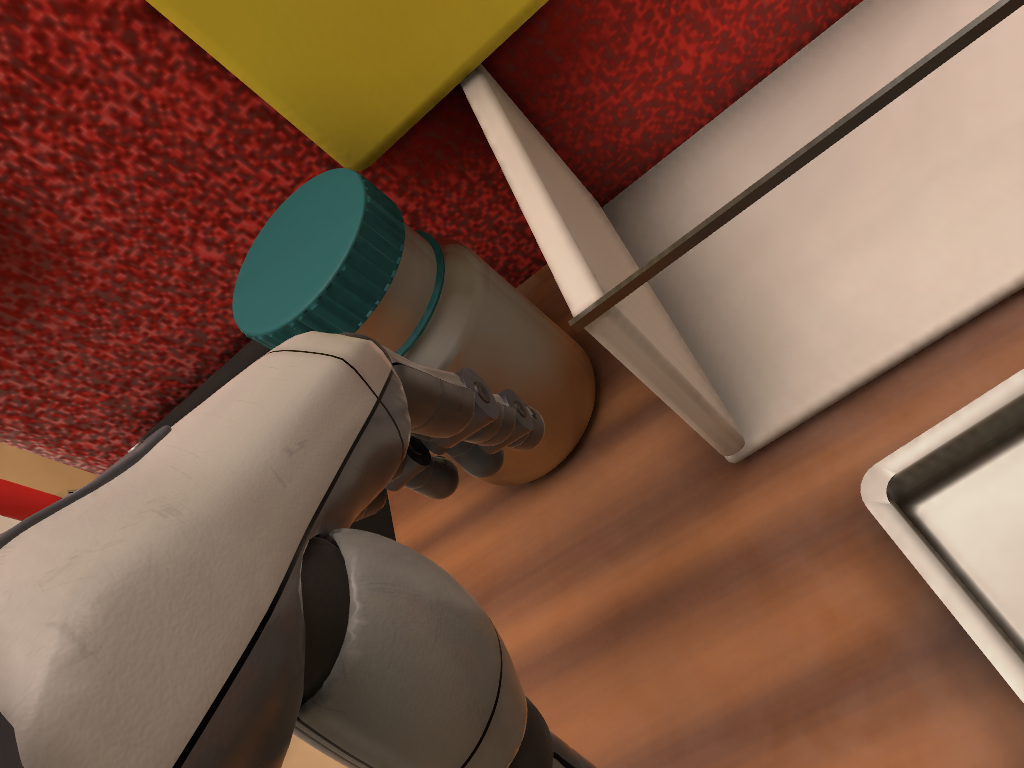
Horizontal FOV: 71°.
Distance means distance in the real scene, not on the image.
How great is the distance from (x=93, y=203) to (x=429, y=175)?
0.520 ft

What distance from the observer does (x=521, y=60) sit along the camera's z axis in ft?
1.108

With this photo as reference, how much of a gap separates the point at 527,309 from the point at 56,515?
257 mm

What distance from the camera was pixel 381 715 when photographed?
95mm

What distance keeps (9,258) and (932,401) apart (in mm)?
410

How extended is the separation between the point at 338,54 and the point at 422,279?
99 millimetres

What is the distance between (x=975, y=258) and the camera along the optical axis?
27.3 cm

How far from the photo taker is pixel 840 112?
1.117 ft

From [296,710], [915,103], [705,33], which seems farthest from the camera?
[705,33]

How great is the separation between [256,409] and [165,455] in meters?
0.015

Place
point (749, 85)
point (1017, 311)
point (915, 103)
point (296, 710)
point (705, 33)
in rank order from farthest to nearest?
1. point (749, 85)
2. point (705, 33)
3. point (915, 103)
4. point (1017, 311)
5. point (296, 710)

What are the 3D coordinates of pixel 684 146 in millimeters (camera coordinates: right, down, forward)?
(95, -131, 393)

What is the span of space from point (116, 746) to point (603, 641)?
26.4 cm

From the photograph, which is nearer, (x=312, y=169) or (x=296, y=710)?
(x=296, y=710)

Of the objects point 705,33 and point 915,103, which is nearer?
point 915,103

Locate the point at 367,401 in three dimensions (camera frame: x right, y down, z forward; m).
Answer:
(-0.025, 0.003, 0.124)

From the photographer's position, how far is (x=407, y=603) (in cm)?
9.7

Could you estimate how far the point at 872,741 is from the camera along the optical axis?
0.768 feet

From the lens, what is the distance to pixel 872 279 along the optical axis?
11.59 inches

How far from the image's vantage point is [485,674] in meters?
0.104

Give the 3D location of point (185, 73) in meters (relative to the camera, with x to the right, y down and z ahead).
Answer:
(-0.139, -0.132, 0.304)

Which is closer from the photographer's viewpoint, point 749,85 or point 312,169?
point 312,169

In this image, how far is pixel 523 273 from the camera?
0.432 metres
